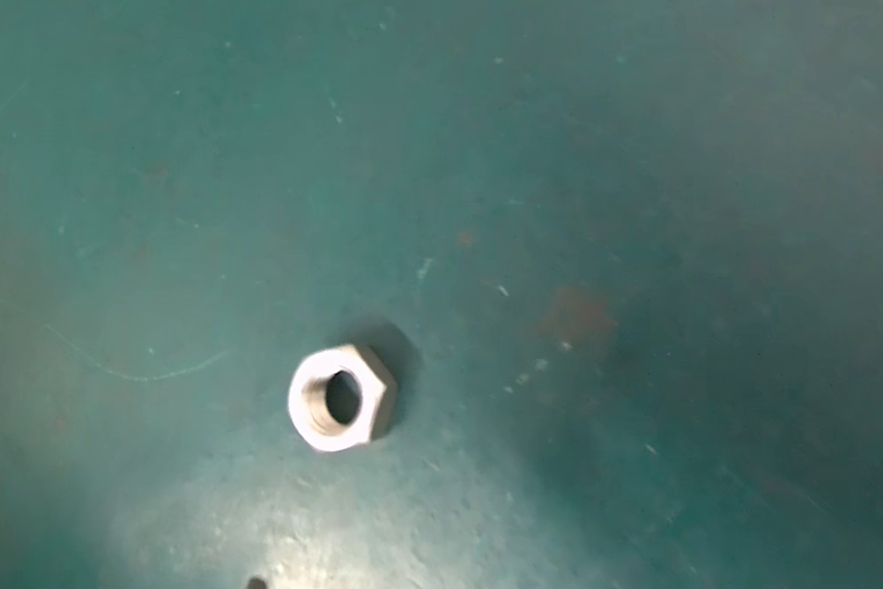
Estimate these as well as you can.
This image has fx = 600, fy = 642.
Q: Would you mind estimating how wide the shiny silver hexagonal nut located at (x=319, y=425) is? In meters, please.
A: approx. 0.028 m
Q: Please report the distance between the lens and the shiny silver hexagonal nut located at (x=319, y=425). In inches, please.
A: approx. 6.0 in
